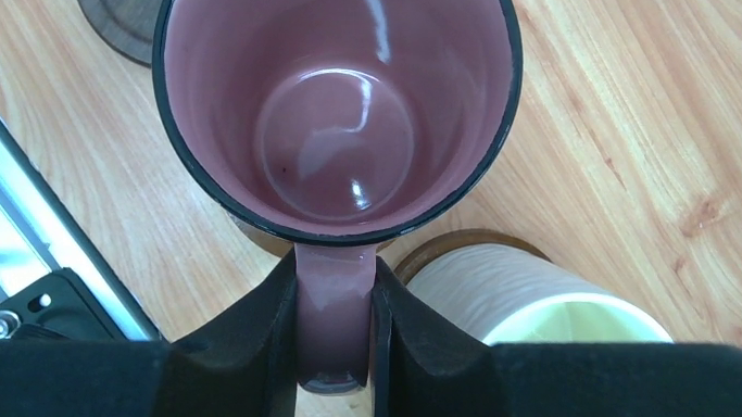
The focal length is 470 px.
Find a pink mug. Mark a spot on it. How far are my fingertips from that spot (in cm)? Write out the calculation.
Where the fingertips would meet: at (338, 266), depth ≈ 14.9 cm
Pink mug: at (337, 48), depth ≈ 14.1 cm
Ahead = object depth - fingertip depth = 14.1 - 14.9 = -0.8 cm
Right of the fingertips ≈ 0.0 cm
Down from the fingertips ≈ -6.7 cm
Distance = sqrt(ahead^2 + right^2 + down^2) = sqrt((-0.8)^2 + 0.0^2 + (-6.7)^2) = 6.7 cm
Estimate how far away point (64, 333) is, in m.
0.225
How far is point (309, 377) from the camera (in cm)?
11.7
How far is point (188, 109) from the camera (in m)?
0.105
